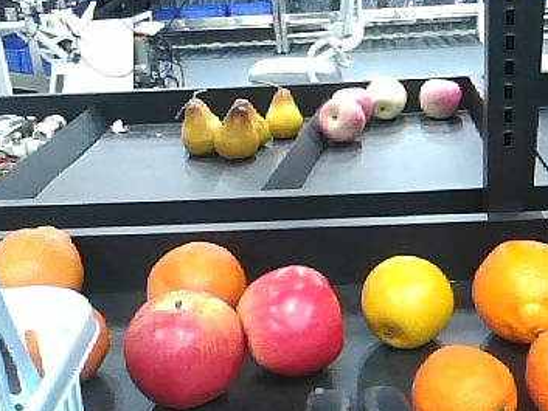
To blur out the apple for privacy, which half of the image should I blur, left or right?
Answer: Left
If this image were displayed normally, would the apple show up on the right or left half?
Answer: Left
